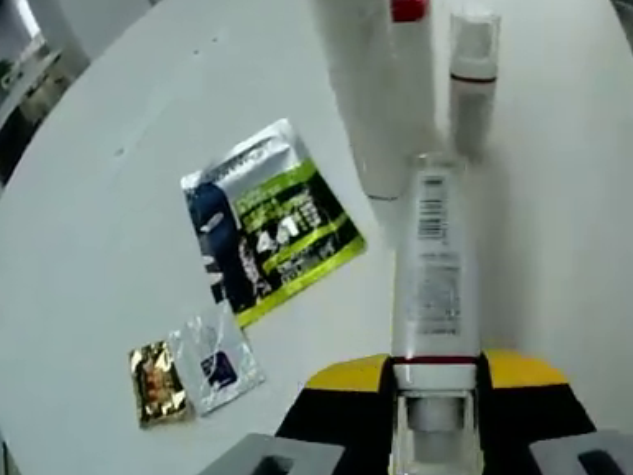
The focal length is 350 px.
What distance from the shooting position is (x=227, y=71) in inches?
16.09

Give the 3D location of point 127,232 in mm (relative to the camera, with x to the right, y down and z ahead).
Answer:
(-199, 0, 321)

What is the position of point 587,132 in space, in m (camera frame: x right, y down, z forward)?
(0.220, -0.087, 0.213)

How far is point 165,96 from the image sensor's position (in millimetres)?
433

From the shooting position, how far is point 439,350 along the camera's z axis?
0.323 ft

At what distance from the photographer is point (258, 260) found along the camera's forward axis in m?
0.253

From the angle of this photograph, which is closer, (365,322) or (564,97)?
(365,322)

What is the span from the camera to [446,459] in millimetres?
87

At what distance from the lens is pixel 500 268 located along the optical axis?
0.195 m

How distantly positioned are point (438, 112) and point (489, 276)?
151mm

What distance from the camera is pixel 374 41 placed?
0.123 metres

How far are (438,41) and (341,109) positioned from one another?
25.7cm

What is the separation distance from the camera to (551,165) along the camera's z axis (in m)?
0.213

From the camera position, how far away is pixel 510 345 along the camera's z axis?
0.172 m

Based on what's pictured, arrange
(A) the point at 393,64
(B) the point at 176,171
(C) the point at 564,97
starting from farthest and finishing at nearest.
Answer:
(B) the point at 176,171, (C) the point at 564,97, (A) the point at 393,64

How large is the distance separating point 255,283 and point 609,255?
0.246 m

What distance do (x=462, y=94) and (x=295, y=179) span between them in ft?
0.479

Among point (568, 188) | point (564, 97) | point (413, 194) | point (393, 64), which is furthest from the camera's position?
point (564, 97)

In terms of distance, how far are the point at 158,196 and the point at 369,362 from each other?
297 millimetres

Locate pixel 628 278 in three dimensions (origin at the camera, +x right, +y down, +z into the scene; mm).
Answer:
(197, 33, 156)

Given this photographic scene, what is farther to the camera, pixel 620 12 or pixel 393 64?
pixel 620 12

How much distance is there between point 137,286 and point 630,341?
1.241 feet
